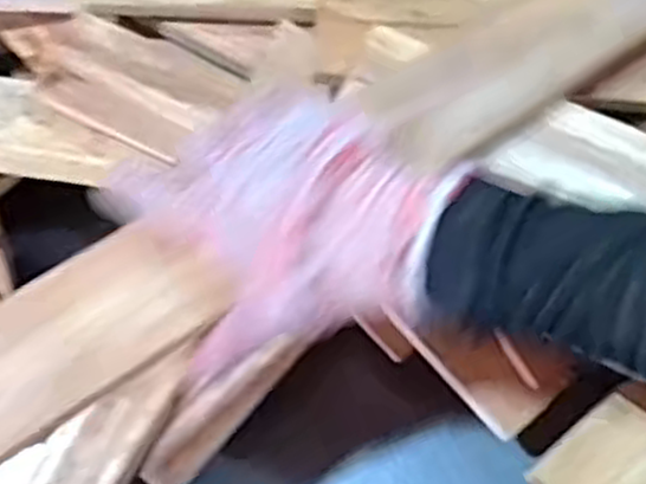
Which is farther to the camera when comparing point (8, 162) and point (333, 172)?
point (8, 162)

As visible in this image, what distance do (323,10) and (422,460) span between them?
29.9 centimetres

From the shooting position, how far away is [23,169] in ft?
1.84

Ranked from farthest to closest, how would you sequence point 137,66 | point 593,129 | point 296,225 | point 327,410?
point 327,410 → point 137,66 → point 593,129 → point 296,225

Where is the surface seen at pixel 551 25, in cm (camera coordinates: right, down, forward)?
(12.8, -12.1, 50.7)

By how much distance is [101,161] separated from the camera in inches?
21.80

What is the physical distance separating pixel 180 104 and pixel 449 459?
0.945 feet

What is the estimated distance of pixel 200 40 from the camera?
0.59 meters

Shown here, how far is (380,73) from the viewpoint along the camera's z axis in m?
0.49

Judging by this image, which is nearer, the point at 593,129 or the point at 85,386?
the point at 85,386

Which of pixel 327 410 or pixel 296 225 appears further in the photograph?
pixel 327 410

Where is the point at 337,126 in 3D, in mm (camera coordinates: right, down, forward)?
(7, -52, 412)

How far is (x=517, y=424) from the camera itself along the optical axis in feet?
1.79

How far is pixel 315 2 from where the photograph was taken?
0.55 metres

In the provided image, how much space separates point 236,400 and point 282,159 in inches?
9.47

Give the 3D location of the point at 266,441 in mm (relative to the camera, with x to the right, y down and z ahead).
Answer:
(-37, 135, 619)

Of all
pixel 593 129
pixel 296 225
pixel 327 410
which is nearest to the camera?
pixel 296 225

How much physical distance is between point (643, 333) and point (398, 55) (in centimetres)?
23.1

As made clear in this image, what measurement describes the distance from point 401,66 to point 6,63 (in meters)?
0.28

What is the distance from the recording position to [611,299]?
13.13 inches

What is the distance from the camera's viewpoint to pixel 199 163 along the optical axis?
0.42 meters

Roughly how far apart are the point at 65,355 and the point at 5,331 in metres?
0.03

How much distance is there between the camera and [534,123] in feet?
1.63
